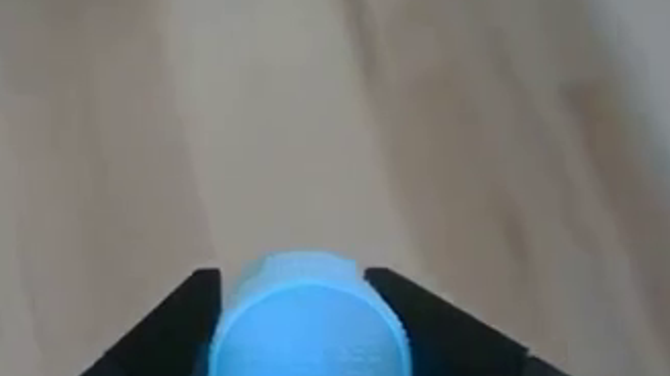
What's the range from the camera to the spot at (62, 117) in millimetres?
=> 334 millimeters
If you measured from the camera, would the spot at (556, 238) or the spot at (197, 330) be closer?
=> the spot at (197, 330)
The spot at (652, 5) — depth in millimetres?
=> 376 millimeters
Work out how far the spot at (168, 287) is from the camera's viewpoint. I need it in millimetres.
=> 312 millimeters
